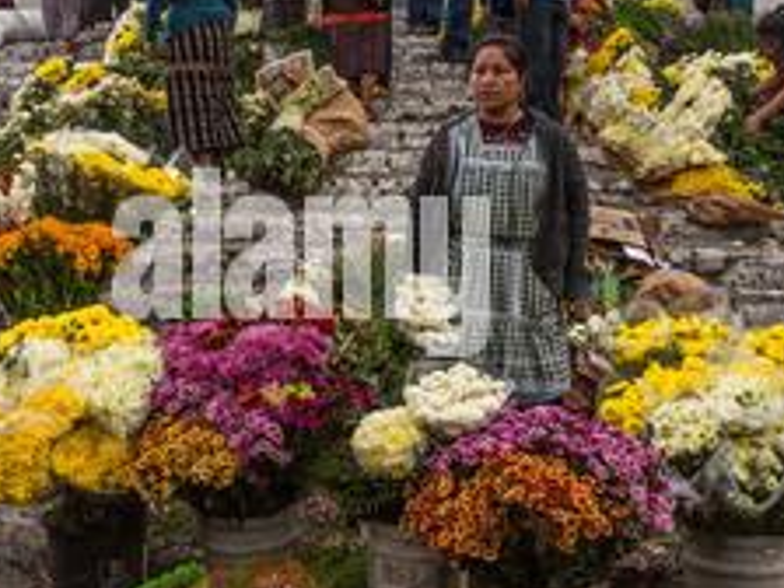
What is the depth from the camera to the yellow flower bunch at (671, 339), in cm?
364.7
